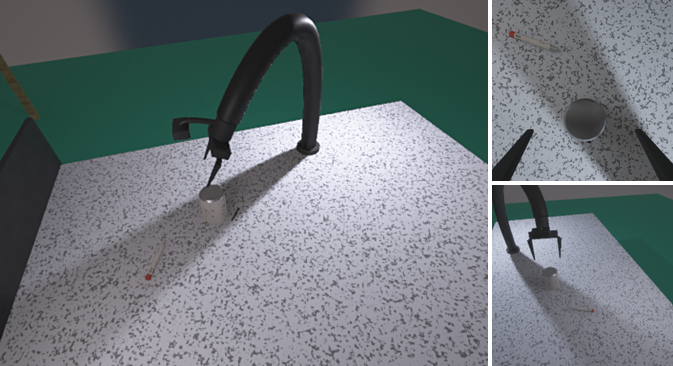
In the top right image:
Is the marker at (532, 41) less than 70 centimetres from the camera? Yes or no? Yes.
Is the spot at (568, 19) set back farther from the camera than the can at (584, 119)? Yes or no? Yes.
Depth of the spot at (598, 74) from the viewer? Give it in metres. 0.325 metres.
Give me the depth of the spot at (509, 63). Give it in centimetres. 32.6 centimetres.
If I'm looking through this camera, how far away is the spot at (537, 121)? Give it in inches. 12.6 inches.
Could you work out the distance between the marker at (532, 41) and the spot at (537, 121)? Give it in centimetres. 20.1 centimetres.
